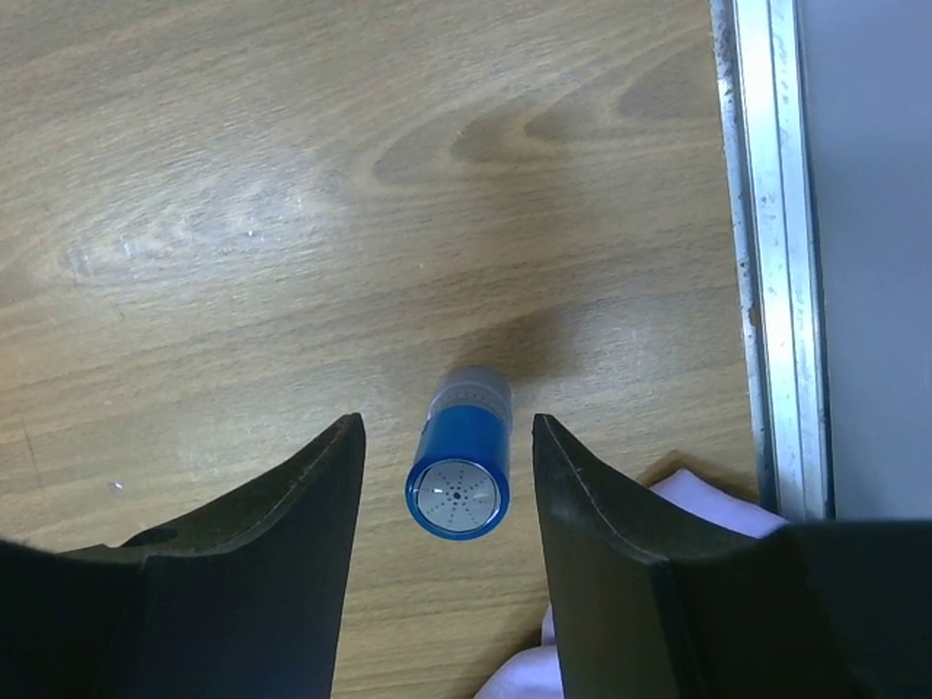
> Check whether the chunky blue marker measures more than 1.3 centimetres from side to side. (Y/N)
Y
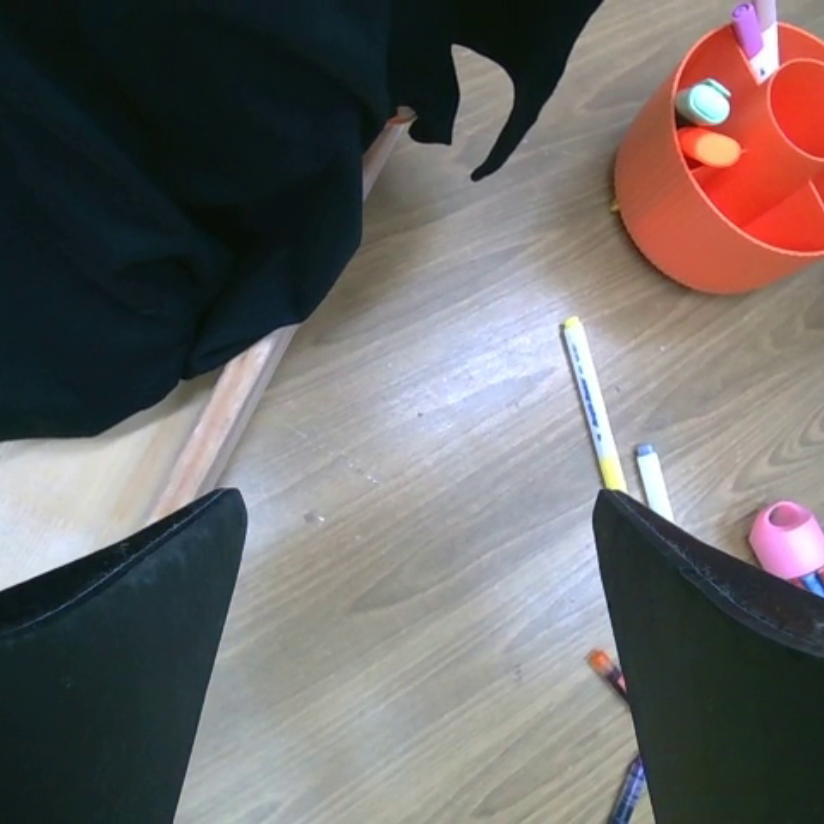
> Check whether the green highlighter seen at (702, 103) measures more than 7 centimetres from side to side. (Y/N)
N
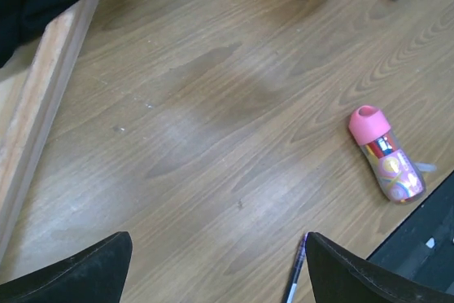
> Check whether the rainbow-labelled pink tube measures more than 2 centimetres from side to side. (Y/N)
Y
